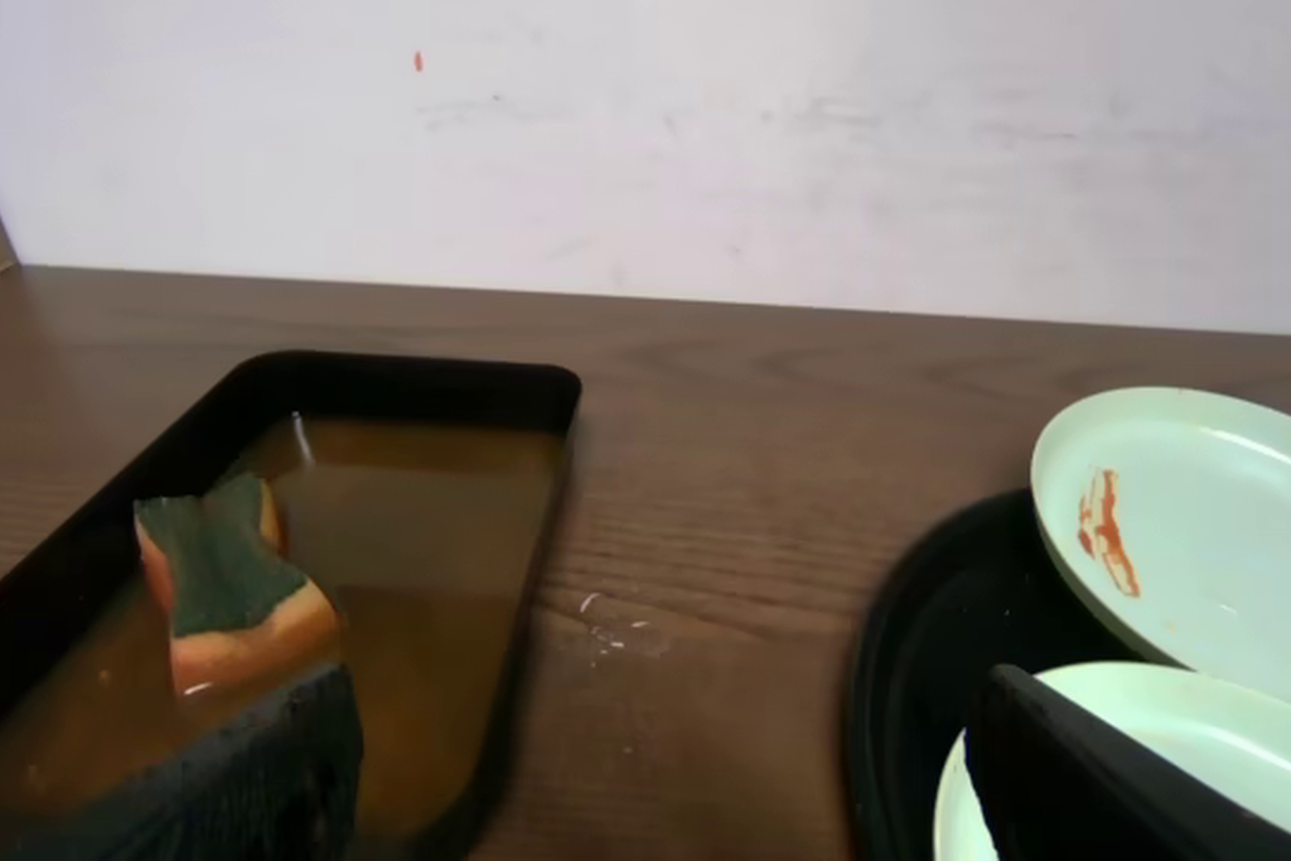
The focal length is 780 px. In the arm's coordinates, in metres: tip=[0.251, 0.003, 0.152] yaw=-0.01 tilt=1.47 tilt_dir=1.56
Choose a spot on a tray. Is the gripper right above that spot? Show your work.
Tray: at (947, 625)
Where the gripper would land: below the picture
Error right in the picture ≈ 0.125 m
Error up in the picture ≈ 0.172 m
Picture right, in the arm's axes = (cos(yaw), sin(yaw)) = (cos(-0.01), sin(-0.01)) = (1.000, -0.010)
Picture up, in the arm's axes = (-sin(yaw), cos(yaw)) = (0.010, 1.000)
Move = error right * picture right + error up * picture up = 0.125 * (1.000, -0.010) + 0.172 * (0.010, 1.000) = (0.127, 0.171) m
New position = tip + move = (0.251, 0.003) + (0.127, 0.171) = (0.378, 0.174) m
Length of the move = sqrt(0.127^2 + 0.171^2) = 0.213 m
Lined up (within 0.02 m)? 0.213 >= 0.02, so no
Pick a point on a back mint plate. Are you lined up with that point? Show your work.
Back mint plate: at (1246, 539)
Where the gripper would land: below the picture
Error right in the picture ≈ 0.273 m
Error up in the picture ≈ 0.214 m
Picture right, in the arm's axes = (cos(yaw), sin(yaw)) = (cos(-0.01), sin(-0.01)) = (1.000, -0.010)
Picture up, in the arm's axes = (-sin(yaw), cos(yaw)) = (0.010, 1.000)
Move = error right * picture right + error up * picture up = 0.273 * (1.000, -0.010) + 0.214 * (0.010, 1.000) = (0.275, 0.211) m
New position = tip + move = (0.251, 0.003) + (0.275, 0.211) = (0.526, 0.214) m
Length of the move = sqrt(0.275^2 + 0.211^2) = 0.347 m
Lined up (within 0.02 m)? 0.347 >= 0.02, so no
